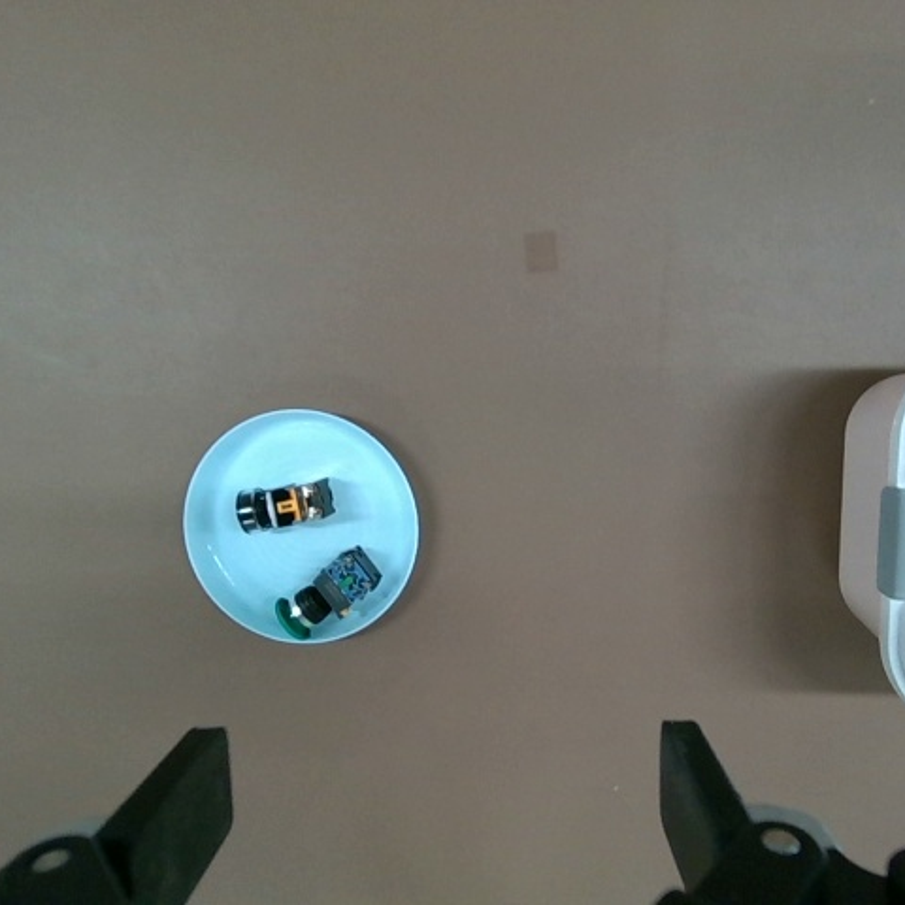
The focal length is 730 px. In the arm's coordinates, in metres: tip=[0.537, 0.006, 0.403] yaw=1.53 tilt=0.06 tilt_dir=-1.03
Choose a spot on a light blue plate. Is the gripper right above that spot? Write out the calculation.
Light blue plate: at (295, 444)
Where the gripper would land: (510, 476)
Error right in the image ~ -0.168 m
Error up in the image ~ 0.028 m
Image right, in the arm's axes = (cos(yaw), sin(yaw)) = (cos(1.53), sin(1.53)) = (0.041, 0.999)
Image up, in the arm's axes = (-sin(yaw), cos(yaw)) = (-0.999, 0.041)
Move = error right * image right + error up * image up = -0.168 * (0.041, 0.999) + 0.028 * (-0.999, 0.041) = (-0.035, -0.167) m
Target = tip + move = (0.537, 0.006) + (-0.035, -0.167) = (0.502, -0.161) m
Distance to move = sqrt((-0.035)**2 + (-0.167)**2) = 0.171 m
Lined up (within 0.02 m)? 0.171 >= 0.02, so no
